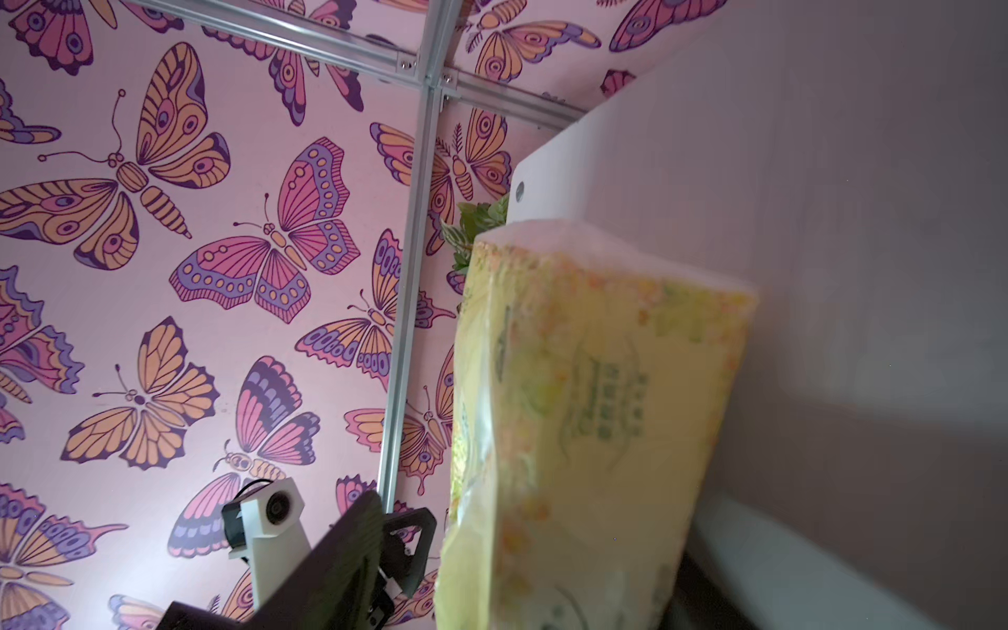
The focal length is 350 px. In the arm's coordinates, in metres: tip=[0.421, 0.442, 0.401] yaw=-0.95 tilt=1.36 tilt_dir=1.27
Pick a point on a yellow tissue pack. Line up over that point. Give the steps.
Yellow tissue pack: at (607, 486)
Spot straight below the gripper: (637, 508)
Offset right in the image ≈ 0.049 m, after correcting for the viewing angle (in raw pixels, the point is left of the landing spot)
Offset up in the image ≈ 0.005 m
Image right, in the arm's axes = (cos(yaw), sin(yaw)) = (cos(-0.95), sin(-0.95)) = (0.582, -0.813)
Image up, in the arm's axes = (-sin(yaw), cos(yaw)) = (0.813, 0.582)
Move = offset right · image right + offset up · image up = 0.049 · (0.582, -0.813) + 0.005 · (0.813, 0.582) = (0.033, -0.037) m
Target = tip + move = (0.421, 0.442) + (0.033, -0.037) = (0.454, 0.405) m
Length of the move = √(0.033² + (-0.037)²) = 0.050 m
Lined up before moving (within 0.02 m)? 0.050 ≥ 0.02, so no
